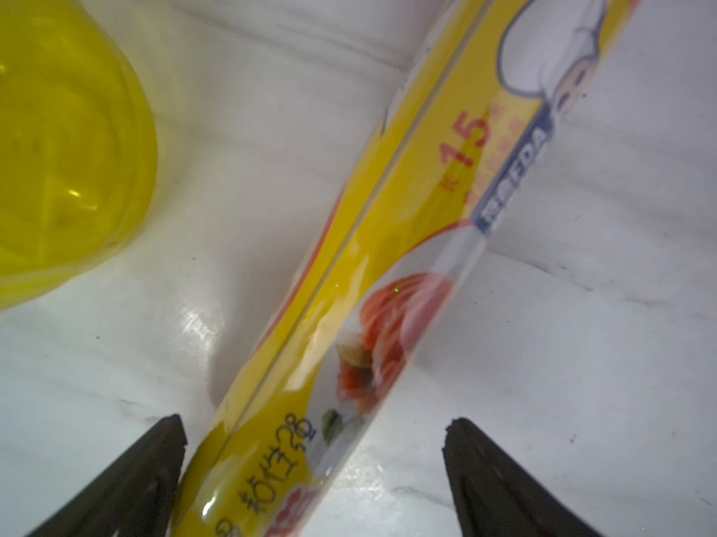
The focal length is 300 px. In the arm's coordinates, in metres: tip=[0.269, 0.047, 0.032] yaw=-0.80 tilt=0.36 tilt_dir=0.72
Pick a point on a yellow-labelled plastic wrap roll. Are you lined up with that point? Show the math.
Yellow-labelled plastic wrap roll: pixel (25, 129)
Spot straight below the gripper: (318, 402)
Error right in the picture ≈ -0.095 m
Error up in the picture ≈ 0.091 m
Picture right, in the arm's axes = (cos(yaw), sin(yaw)) = (cos(-0.80), sin(-0.80)) = (0.697, -0.717)
Picture up, in the arm's axes = (-sin(yaw), cos(yaw)) = (0.717, 0.697)
Move = error right × picture right + error up × picture up = -0.095 × (0.697, -0.717) + 0.091 × (0.717, 0.697) = (-0.001, 0.132) m
New position = tip + move = (0.269, 0.047) + (-0.001, 0.132) = (0.268, 0.179) m
Length of the move = √((-0.001)² + 0.132²) = 0.132 m
Lined up (within 0.02 m)? 0.132 ≥ 0.02, so no
